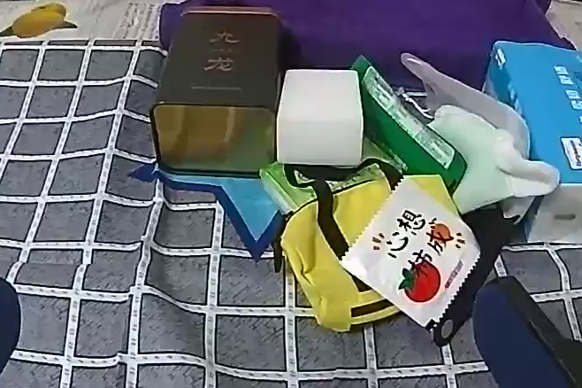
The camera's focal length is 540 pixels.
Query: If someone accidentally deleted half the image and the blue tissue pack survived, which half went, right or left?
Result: left
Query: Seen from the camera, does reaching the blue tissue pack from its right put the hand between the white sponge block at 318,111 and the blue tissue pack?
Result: no
